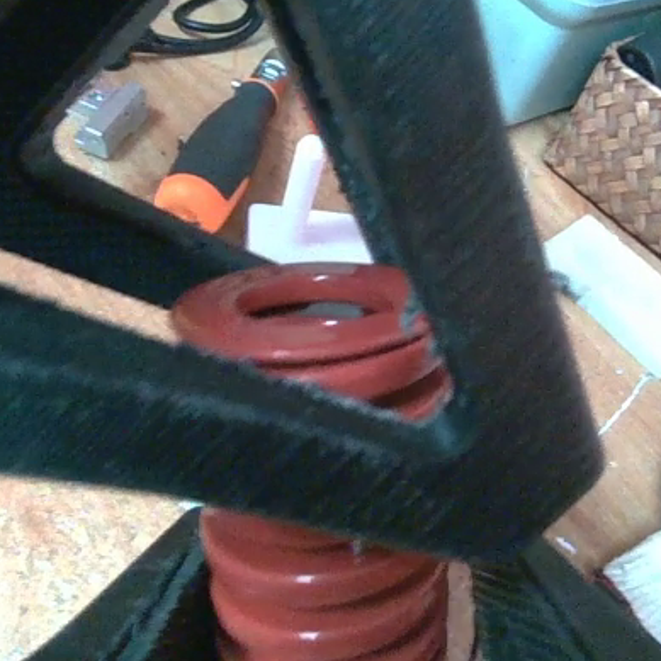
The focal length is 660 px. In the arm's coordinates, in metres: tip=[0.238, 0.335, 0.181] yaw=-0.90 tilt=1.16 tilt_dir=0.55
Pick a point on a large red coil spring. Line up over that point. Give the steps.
Large red coil spring: pixel (332, 621)
Going straight down, the gripper lands at: (354, 535)
Error right in the image: about -0.007 m
Error up in the image: about -0.016 m
Image right, in the arm's axes = (cos(yaw), sin(yaw)) = (cos(-0.90), sin(-0.90)) = (0.622, -0.783)
Image up, in the arm's axes = (-sin(yaw), cos(yaw)) = (0.783, 0.622)
Move = error right * image right + error up * image up = -0.007 * (0.622, -0.783) + (-0.016) * (0.783, 0.622) = (-0.017, -0.004) m
Goal = tip + move = (0.238, 0.335) + (-0.017, -0.004) = (0.221, 0.331) m
Distance to move = sqrt((-0.017)^2 + (-0.004)^2) = 0.017 m
Already lined up (within 0.02 m)? 0.017 < 0.02, so yes
